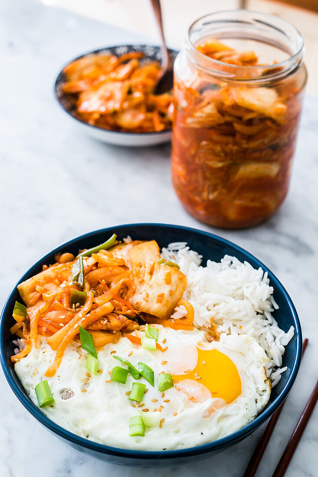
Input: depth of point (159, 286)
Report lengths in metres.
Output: The depth is 0.45 metres.
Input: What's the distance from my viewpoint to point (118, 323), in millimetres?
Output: 428 millimetres, roughly.
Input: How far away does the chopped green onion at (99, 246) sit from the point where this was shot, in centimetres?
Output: Its depth is about 47 centimetres.
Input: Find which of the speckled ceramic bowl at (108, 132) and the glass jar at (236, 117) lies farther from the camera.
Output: The speckled ceramic bowl is deeper.
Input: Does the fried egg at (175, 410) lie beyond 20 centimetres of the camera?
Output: Yes
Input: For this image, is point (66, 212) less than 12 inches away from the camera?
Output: No
